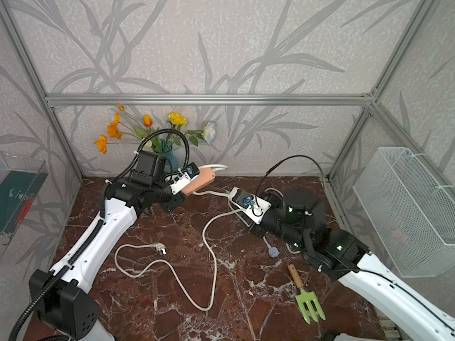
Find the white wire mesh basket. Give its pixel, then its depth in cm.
(426, 238), 62.6 cm
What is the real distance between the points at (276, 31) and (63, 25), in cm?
65.2
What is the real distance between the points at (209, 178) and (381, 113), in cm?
66.5
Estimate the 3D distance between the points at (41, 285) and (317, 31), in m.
0.994
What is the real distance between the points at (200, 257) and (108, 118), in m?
0.649
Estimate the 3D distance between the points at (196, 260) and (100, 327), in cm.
44.1
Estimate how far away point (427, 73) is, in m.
0.766
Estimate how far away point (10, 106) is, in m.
0.814
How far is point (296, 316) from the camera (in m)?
0.837
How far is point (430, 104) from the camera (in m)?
0.759
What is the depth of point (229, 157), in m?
1.198
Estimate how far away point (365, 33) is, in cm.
82.0
